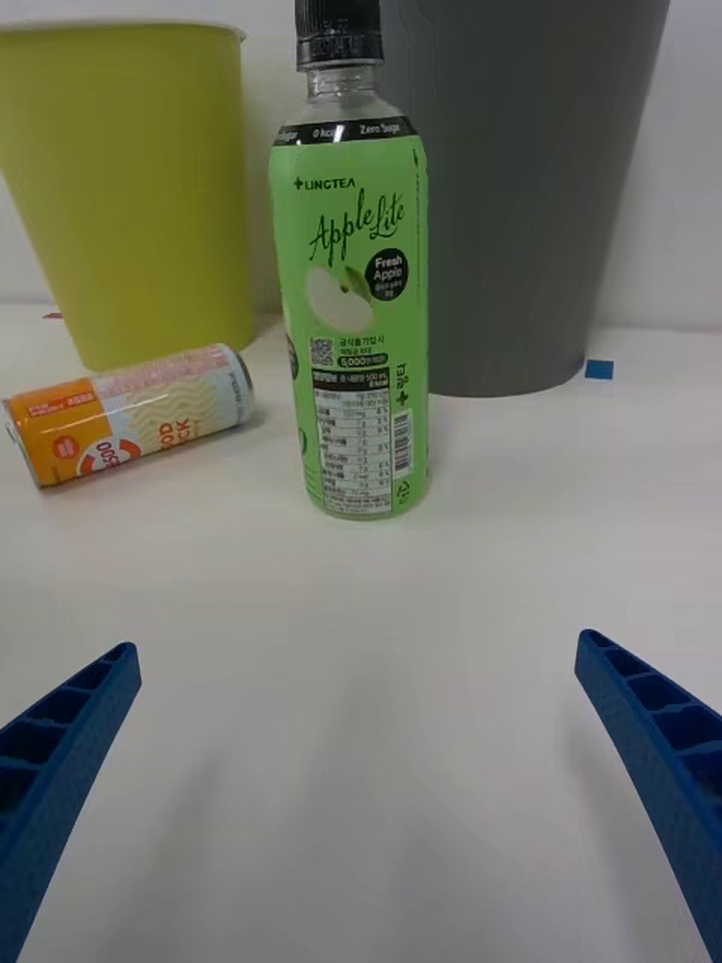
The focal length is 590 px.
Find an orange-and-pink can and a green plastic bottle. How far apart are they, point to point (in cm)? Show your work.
Orange-and-pink can: at (130, 416), depth ≈ 32.7 cm
Green plastic bottle: at (349, 285), depth ≈ 22.6 cm
Offset in the image plane ≈ 13.0 cm
Depth offset = 32.7 - 22.6 = 10.1 cm
Total distance = √(offset in the image plane² + depth offset²) = √(13.0² + 10.1²) = 16.5 cm
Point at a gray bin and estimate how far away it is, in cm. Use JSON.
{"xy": [519, 179], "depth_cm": 32.0}
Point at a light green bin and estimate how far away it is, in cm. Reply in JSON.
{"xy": [119, 179], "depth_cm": 39.8}
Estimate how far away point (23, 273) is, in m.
0.686
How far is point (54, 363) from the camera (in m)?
0.515
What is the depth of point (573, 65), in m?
0.290
